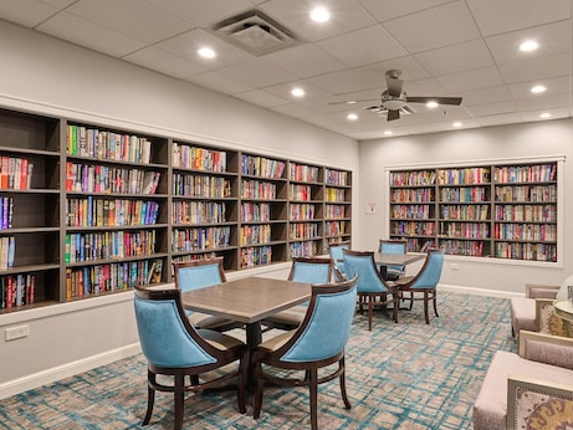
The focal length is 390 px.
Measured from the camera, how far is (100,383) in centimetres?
330

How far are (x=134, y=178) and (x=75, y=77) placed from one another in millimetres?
1025

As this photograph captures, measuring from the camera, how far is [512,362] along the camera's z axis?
2285 mm

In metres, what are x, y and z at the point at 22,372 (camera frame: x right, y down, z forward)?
(-2.02, 1.21, 3.24)

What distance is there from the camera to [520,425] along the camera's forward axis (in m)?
1.73

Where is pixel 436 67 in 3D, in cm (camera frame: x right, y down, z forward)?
(147, -144, 363)

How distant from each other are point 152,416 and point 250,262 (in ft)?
8.93

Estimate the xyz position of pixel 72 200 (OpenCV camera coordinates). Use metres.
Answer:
(-1.87, -0.13, 3.61)

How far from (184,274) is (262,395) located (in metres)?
1.31

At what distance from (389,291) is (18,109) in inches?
156

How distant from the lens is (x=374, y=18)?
274 centimetres

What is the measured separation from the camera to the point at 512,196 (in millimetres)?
5992

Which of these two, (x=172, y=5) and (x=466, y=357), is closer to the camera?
(x=172, y=5)

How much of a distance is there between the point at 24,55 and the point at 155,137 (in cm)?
127

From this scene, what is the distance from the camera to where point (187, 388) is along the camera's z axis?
249 centimetres

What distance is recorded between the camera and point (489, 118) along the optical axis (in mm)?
5582

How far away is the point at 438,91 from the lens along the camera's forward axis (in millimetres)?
4366

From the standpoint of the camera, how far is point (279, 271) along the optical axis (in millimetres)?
5601

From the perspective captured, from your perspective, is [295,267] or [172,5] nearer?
[172,5]

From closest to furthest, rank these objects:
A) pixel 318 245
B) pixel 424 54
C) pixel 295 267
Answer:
pixel 424 54 → pixel 295 267 → pixel 318 245

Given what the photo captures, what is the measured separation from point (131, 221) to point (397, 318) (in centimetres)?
323

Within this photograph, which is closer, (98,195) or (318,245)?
(98,195)

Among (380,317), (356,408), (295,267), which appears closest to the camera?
(356,408)
